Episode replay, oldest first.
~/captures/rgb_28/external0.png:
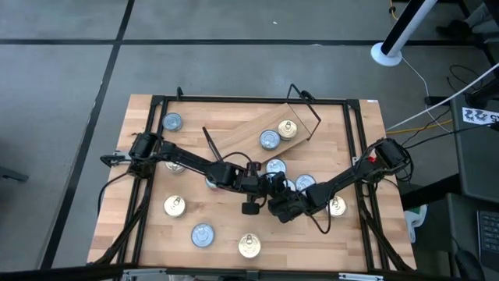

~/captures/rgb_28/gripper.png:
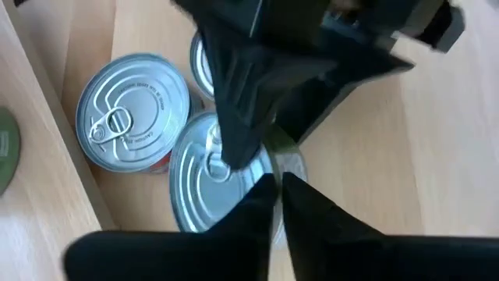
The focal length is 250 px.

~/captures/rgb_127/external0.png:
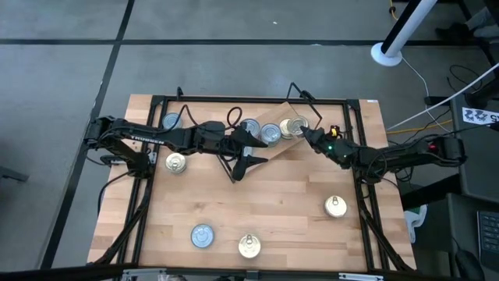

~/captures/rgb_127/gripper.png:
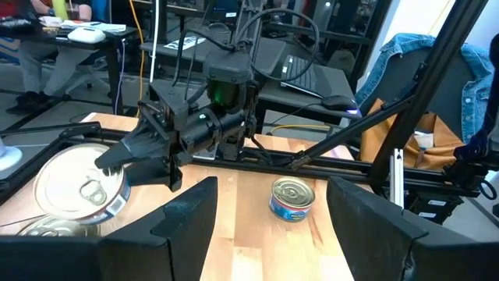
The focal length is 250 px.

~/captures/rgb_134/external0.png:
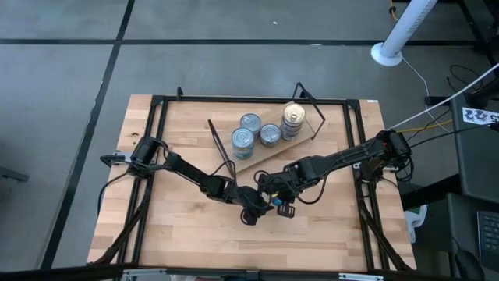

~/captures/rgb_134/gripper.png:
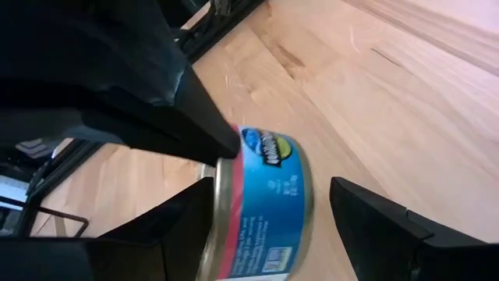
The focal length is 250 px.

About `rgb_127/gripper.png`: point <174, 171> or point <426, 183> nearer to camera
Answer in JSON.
{"estimate": "point <174, 171>"}
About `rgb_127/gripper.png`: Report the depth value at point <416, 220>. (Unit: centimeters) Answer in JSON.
{"estimate_cm": 6.8}
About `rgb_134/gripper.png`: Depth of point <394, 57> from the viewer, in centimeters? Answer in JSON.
{"estimate_cm": 20.0}
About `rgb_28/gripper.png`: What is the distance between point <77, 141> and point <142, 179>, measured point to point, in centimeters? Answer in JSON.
{"estimate_cm": 5.0}
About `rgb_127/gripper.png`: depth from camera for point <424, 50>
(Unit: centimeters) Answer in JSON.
{"estimate_cm": 105.4}
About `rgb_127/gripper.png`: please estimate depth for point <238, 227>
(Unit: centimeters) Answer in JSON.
{"estimate_cm": 44.7}
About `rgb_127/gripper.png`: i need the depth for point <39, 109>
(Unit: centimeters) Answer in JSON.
{"estimate_cm": 210.0}
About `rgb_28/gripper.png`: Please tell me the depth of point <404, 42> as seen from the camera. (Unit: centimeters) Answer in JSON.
{"estimate_cm": 18.4}
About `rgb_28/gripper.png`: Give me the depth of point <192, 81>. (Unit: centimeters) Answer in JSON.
{"estimate_cm": 20.3}
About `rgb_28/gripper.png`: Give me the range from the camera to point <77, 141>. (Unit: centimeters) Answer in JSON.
{"estimate_cm": 16.9}
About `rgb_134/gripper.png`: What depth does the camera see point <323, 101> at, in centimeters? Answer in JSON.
{"estimate_cm": 21.9}
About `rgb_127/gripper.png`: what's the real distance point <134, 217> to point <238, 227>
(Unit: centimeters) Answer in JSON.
{"estimate_cm": 18.0}
